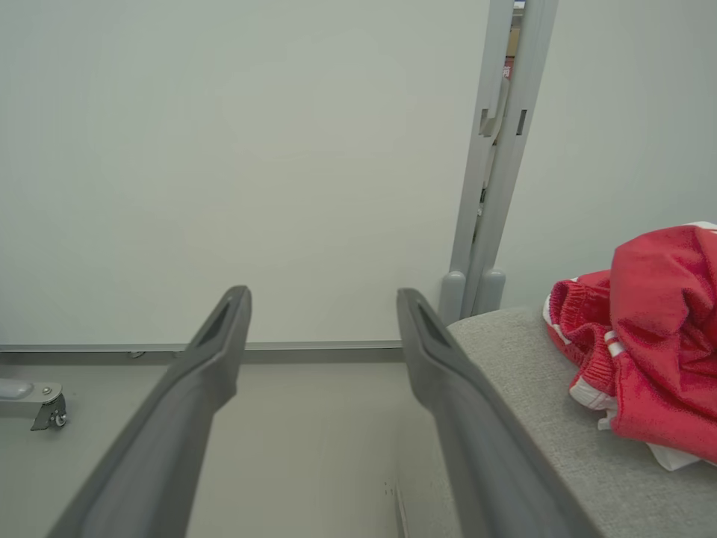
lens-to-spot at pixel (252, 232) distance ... 63 centimeters
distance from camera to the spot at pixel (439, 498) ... 30 centimeters
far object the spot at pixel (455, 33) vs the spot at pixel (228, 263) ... the spot at pixel (228, 263)
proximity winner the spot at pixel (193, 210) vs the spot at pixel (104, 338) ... the spot at pixel (193, 210)
